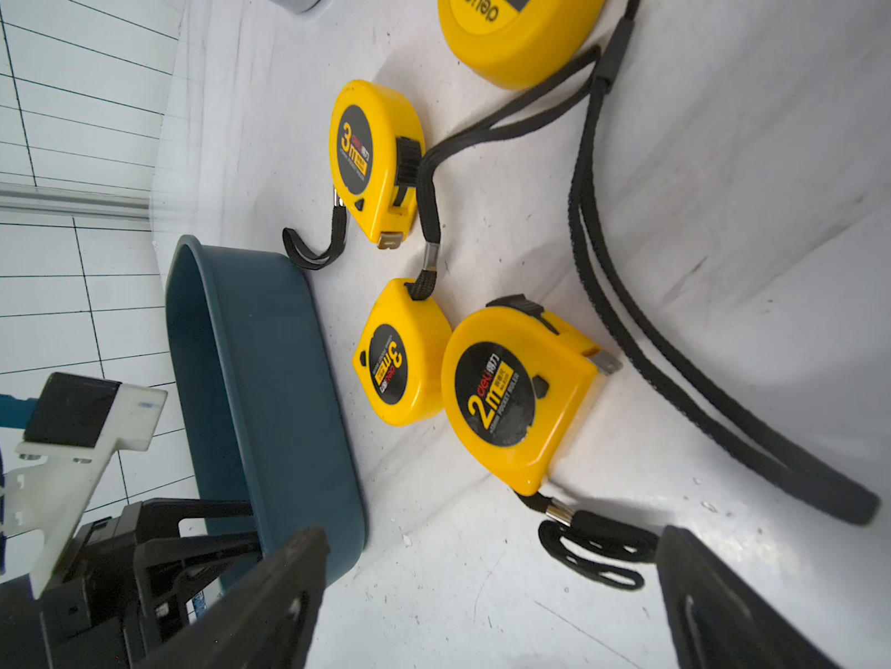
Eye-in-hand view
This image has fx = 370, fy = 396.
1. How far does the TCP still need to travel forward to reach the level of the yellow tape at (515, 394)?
41 millimeters
